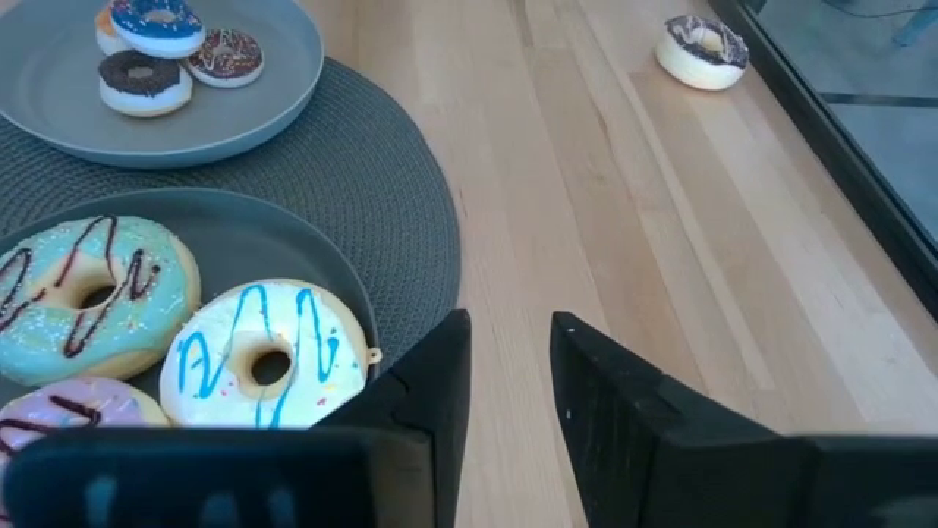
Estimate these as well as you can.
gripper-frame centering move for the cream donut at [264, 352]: Left by 10.3 cm; down by 5.6 cm.
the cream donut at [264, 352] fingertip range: 14.6 cm.
